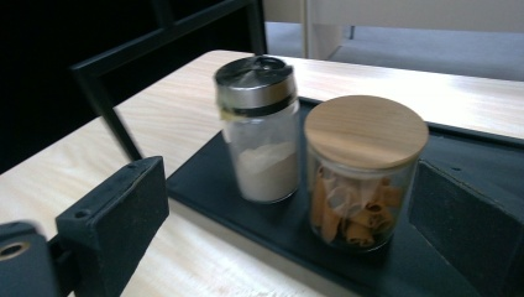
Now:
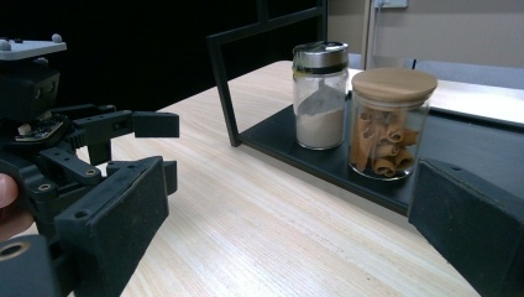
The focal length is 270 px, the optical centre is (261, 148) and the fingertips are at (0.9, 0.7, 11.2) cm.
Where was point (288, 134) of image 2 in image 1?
[226, 177]
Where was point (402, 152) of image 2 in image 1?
[381, 217]
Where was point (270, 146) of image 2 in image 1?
[204, 204]
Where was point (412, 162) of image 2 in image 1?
[393, 223]
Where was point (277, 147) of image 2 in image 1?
[214, 207]
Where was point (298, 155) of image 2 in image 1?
[244, 221]
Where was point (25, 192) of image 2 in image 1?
out of view
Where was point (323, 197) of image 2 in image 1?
[284, 287]
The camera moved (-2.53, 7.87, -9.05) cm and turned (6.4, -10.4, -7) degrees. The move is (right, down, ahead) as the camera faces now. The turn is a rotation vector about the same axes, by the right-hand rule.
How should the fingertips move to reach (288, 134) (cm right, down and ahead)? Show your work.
In image 1: (226, 177)
Lens distortion: small
With the camera's turn undone = (226, 177) rotated by (-6.4, 10.4, 7) degrees = (270, 206)
Shift in y = 206 - 134 = 72 px
Pixels from centre = 206 - 148 = 58 px
Depth = (focal length * move down - pixels from centre * move ahead) / shift = (270 * 7.87 - 58 * (-9.05)) / 72 = (2124.9 - (-524.9)) / 72 = 2649.8 / 72 = 36.8 cm
Right of the camera = (x - centre x) * depth / focal length = (288 - 261) * 36.8 / 270 = 3.7 cm
Down from the camera = (y - centre y) * depth / focal length = (134 - 148) * 36.8 / 270 = -1.9 cm
Offset = (right, down, depth) - fingertips = (3.7, -1.9, 36.8) - (0.9, 0.7, 11.2) = (2.8, -2.6, 25.6) cm
Would the fingertips close on that exact spot? no
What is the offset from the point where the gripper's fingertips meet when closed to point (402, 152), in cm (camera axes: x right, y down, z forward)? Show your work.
In image 1: (381, 217)
Lens distortion: small
With the camera's turn undone = (381, 217) rotated by (-6.4, 10.4, 7) degrees = (439, 279)
Shift in y = 279 - 152 = 127 px
Pixels from centre = 279 - 148 = 131 px
Depth = (focal length * move down - pixels from centre * move ahead) / shift = (270 * 7.87 - 131 * (-9.05)) / 127 = (2124.9 - (-1185.55)) / 127 = 3310.45 / 127 = 26.1 cm
Right of the camera = (x - centre x) * depth / focal length = (402 - 261) * 26.1 / 270 = 13.6 cm
Down from the camera = (y - centre y) * depth / focal length = (152 - 148) * 26.1 / 270 = 0.4 cm
Offset = (right, down, depth) - fingertips = (13.6, 0.4, 26.1) - (0.9, 0.7, 11.2) = (12.7, -0.3, 14.9) cm
Would the fingertips close on that exact spot? no
